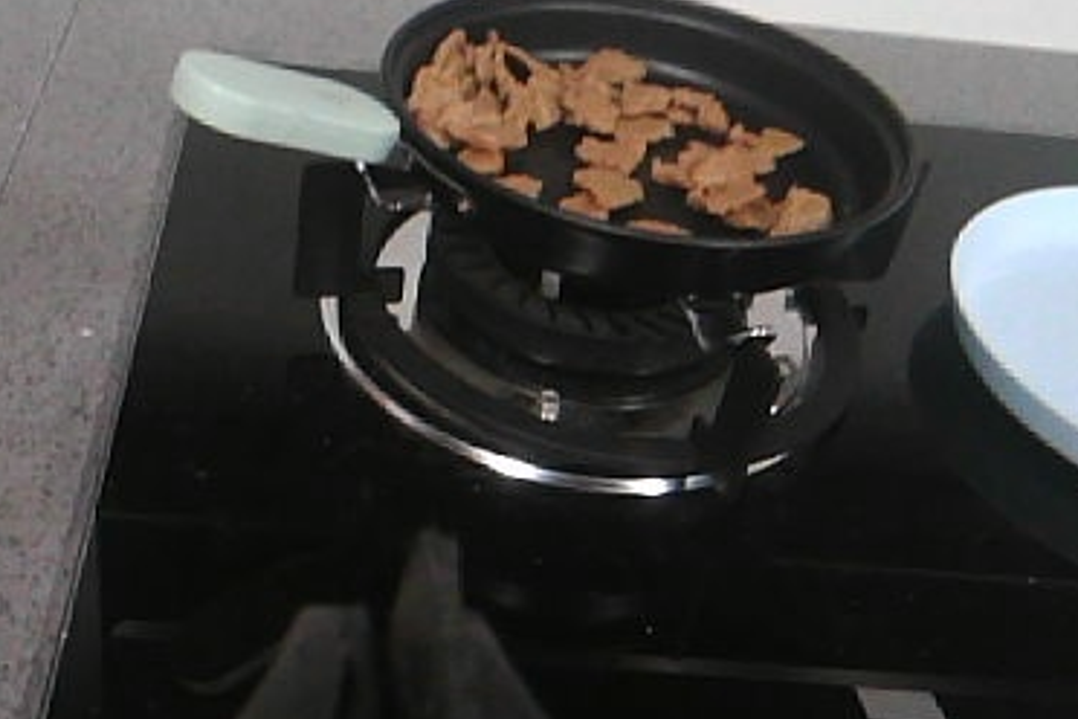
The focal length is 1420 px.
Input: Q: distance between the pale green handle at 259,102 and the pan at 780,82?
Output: 21.3 cm
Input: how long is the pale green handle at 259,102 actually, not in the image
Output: 6.1 cm
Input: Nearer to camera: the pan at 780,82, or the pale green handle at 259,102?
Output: the pale green handle
